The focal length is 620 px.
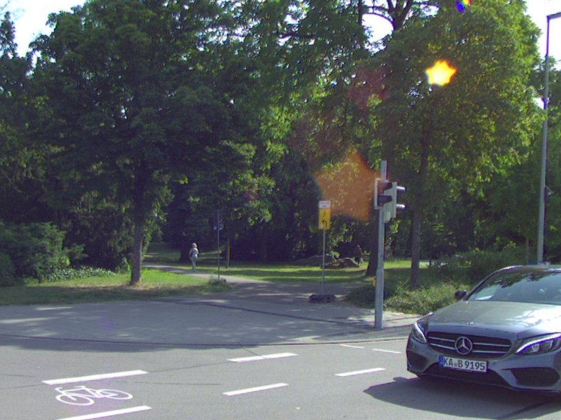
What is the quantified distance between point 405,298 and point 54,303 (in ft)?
31.9

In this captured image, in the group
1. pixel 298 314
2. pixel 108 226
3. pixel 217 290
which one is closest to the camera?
pixel 298 314

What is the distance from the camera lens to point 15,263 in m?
20.5

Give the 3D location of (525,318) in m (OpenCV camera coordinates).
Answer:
(2.54, 1.13, 7.07)

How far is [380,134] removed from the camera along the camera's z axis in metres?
19.6

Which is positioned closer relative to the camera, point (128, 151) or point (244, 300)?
point (244, 300)

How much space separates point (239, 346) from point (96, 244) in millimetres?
17645

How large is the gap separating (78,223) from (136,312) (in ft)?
58.4

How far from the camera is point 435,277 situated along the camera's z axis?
21077 mm

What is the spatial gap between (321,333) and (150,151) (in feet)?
27.4

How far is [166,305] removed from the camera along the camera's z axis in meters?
15.8

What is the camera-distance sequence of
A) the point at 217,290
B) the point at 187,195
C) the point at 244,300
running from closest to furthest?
the point at 244,300, the point at 217,290, the point at 187,195

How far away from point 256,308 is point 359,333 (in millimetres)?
4137

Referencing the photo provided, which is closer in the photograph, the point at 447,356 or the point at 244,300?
the point at 447,356

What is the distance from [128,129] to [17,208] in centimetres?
984

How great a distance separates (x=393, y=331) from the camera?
41.7ft

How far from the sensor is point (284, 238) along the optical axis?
5558 cm

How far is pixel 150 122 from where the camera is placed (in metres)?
17.8

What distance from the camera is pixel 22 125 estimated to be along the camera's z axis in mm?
23072

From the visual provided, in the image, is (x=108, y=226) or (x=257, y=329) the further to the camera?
(x=108, y=226)

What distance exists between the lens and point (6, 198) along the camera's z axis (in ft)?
82.5

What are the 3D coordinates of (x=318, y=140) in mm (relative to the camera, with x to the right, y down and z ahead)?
(1436, -2745, 26515)

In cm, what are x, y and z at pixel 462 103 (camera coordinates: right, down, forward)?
(511, -291, 1933)
